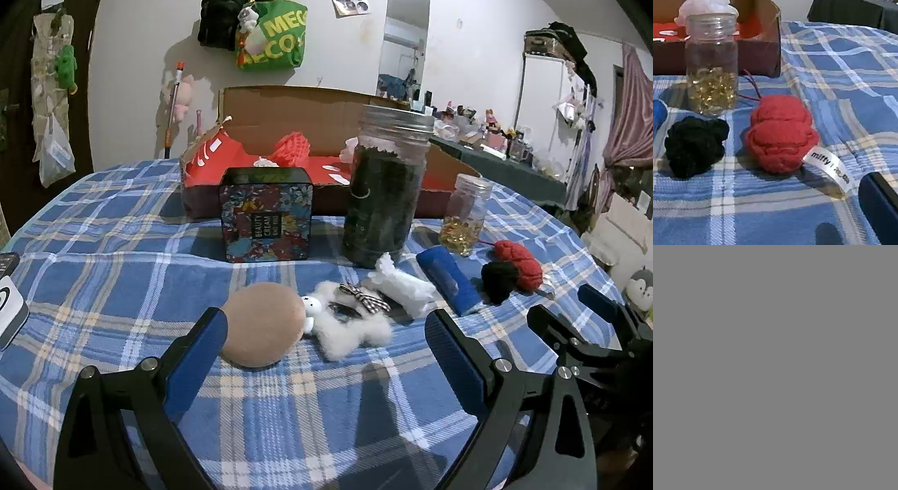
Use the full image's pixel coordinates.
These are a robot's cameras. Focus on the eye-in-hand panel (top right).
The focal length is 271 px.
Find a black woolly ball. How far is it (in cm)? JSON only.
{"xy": [695, 144], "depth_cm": 14.5}
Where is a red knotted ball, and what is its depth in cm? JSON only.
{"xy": [781, 138], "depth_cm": 15.4}
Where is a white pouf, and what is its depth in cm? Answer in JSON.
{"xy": [706, 5], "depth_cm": 38.3}
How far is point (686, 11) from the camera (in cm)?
39.6
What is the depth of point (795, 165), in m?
0.15
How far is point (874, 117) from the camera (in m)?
0.20
